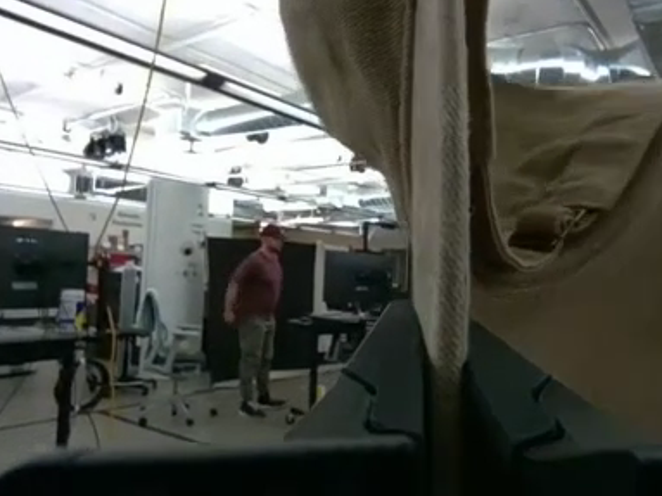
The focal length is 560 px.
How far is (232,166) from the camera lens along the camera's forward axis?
5920 millimetres

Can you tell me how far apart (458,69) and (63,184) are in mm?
6161

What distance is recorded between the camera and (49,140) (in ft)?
18.43

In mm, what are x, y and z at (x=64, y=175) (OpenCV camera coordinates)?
(-2566, -709, 5662)

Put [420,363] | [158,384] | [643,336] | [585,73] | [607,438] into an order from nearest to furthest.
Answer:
[607,438] → [420,363] → [643,336] → [585,73] → [158,384]

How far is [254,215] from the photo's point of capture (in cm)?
585.6

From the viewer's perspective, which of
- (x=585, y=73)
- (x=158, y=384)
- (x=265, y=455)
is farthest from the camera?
(x=158, y=384)

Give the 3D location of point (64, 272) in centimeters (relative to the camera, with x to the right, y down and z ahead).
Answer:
(-134.8, 12.1, 299.1)

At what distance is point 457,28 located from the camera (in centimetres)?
8.6

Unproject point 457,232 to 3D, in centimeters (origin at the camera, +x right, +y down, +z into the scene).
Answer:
(1.9, -0.2, 8.3)

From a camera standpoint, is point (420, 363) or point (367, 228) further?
point (367, 228)

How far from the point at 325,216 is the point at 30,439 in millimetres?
3084

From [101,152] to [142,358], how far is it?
204.8 centimetres

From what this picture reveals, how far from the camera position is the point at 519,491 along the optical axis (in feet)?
0.20

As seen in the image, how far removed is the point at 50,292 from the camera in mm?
2951

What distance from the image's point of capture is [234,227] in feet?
19.23

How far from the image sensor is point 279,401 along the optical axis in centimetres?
501.1

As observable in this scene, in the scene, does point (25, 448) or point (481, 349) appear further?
point (25, 448)

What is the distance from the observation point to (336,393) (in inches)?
2.80

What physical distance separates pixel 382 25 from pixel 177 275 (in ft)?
18.90

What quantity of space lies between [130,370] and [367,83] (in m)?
5.83

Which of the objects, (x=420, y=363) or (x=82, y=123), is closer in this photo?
(x=420, y=363)

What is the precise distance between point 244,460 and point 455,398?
5.1cm
